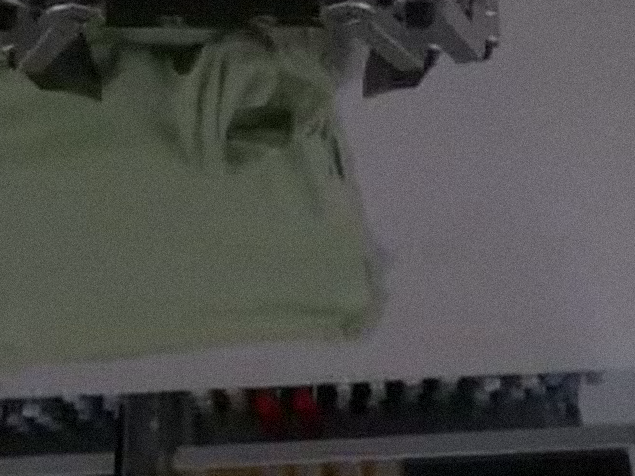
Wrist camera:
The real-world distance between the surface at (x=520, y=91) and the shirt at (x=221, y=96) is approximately 12 cm.
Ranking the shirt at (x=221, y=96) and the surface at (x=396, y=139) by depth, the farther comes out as the surface at (x=396, y=139).
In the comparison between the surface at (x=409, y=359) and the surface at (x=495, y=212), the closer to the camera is the surface at (x=495, y=212).
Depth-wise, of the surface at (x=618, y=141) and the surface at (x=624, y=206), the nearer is the surface at (x=618, y=141).
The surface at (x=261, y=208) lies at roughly 31 cm from the camera.
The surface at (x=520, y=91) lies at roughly 25 cm from the camera.
